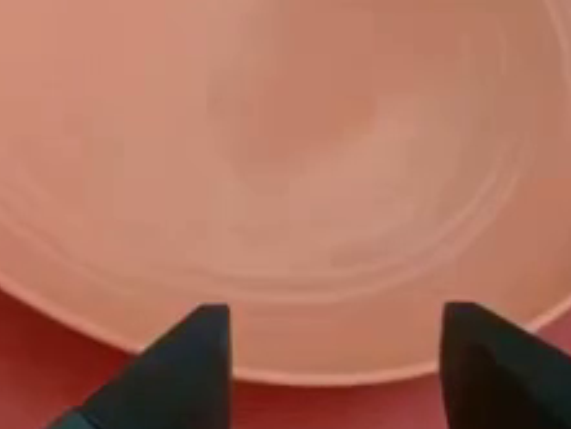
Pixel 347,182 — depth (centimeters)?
24

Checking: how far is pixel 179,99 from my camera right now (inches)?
9

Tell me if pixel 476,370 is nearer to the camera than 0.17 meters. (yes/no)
Yes.

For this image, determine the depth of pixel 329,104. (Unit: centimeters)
25

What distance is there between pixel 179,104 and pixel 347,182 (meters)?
0.05

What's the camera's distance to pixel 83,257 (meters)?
0.21

